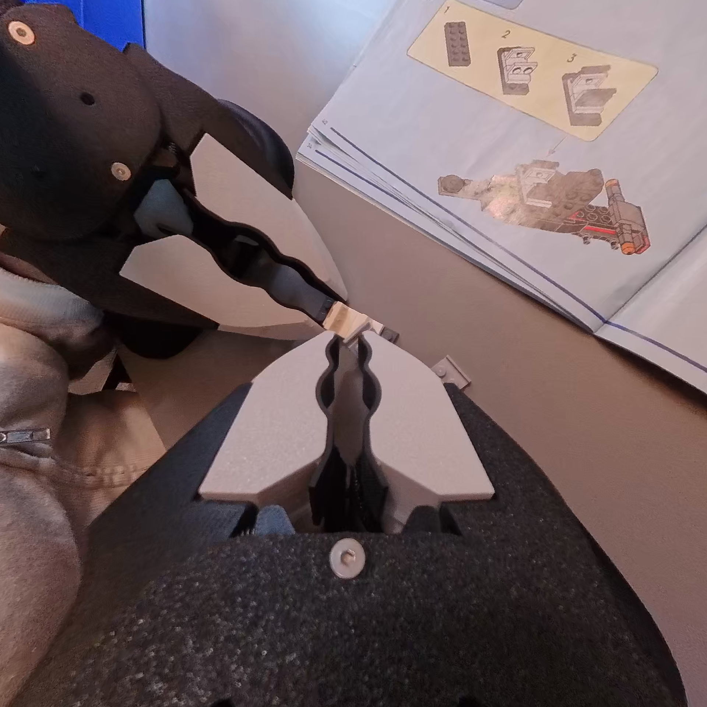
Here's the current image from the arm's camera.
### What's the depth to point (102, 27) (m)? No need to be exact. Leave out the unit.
0.23

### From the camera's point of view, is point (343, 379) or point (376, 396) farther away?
point (343, 379)

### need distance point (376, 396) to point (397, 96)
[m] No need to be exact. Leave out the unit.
0.18

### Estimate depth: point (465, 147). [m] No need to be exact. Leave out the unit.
0.15

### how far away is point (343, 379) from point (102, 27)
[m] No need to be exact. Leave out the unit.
0.34

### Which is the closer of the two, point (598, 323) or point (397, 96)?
point (598, 323)

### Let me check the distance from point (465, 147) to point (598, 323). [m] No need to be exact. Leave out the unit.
0.11

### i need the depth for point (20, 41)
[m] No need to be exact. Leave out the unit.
0.09

